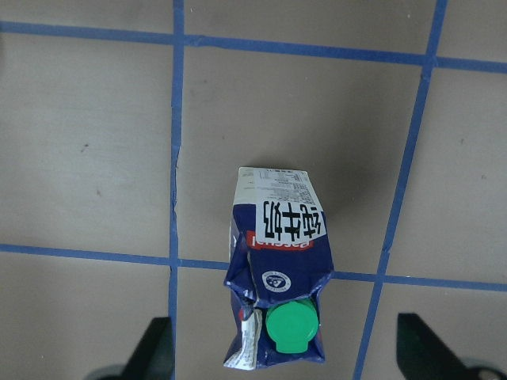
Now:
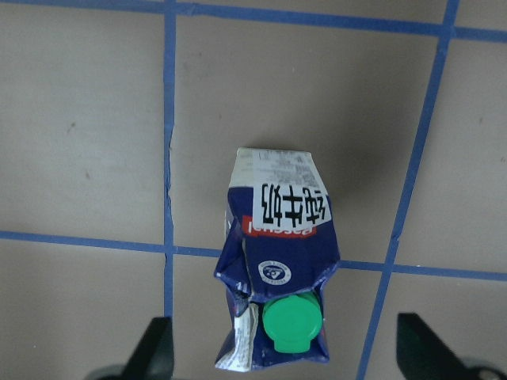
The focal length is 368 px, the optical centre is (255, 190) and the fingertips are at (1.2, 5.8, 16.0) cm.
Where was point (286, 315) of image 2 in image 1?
[287, 319]
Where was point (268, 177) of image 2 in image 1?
[268, 195]
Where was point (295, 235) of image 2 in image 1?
[293, 248]
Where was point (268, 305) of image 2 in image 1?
[270, 311]
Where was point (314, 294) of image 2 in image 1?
[311, 300]
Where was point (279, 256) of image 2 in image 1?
[280, 266]
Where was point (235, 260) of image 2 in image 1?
[242, 271]
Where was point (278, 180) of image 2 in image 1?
[278, 198]
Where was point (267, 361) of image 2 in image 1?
[269, 361]
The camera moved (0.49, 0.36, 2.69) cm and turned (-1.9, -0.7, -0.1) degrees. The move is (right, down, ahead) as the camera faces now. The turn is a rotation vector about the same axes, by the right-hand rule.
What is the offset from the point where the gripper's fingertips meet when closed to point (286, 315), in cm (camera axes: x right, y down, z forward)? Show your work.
Same point in image 1: (287, 319)
Lens distortion: small
Without the rotation = (287, 319) rotated by (1.9, 0.7, 0.1) degrees = (291, 306)
Shift in y = 306 - 315 = -9 px, too small to triangulate
Depth by eye ≈ 18.8 cm
Right of the camera = (x - centre x) · depth / focal length = (286 - 255) · 18.8 / 368 = 1.6 cm
Down from the camera = (y - centre y) · depth / focal length = (315 - 190) · 18.8 / 368 = 6.4 cm
Offset = (right, down, depth) - fingertips = (1.6, 6.4, 18.8) - (1.2, 5.8, 16.0) = (0.4, 0.6, 2.8) cm
Between the fingers? no
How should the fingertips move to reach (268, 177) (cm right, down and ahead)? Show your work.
Same point in image 1: (268, 195)
Lens distortion: small
Without the rotation = (268, 195) rotated by (1.9, 0.7, 0.1) degrees = (273, 183)
Shift in y = 183 - 177 = 6 px, too small to triangulate
Depth by eye ≈ 27.2 cm
Right of the camera = (x - centre x) · depth / focal length = (268 - 255) · 27.2 / 368 = 1.0 cm
Down from the camera = (y - centre y) · depth / focal length = (177 - 190) · 27.2 / 368 = -1.0 cm
Offset = (right, down, depth) - fingertips = (1.0, -1.0, 27.2) - (1.2, 5.8, 16.0) = (-0.2, -6.8, 11.2) cm
Between the fingers? no
